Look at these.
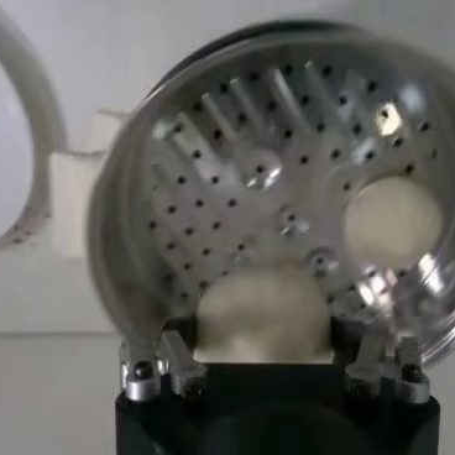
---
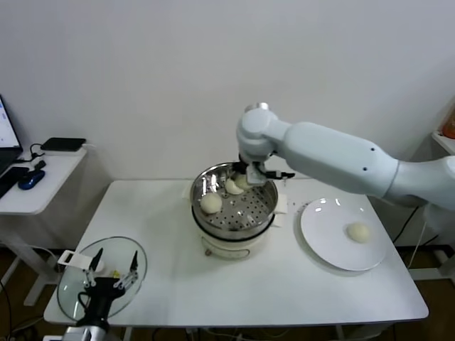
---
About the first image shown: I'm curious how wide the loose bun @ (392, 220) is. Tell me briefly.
Looks like 76 millimetres.
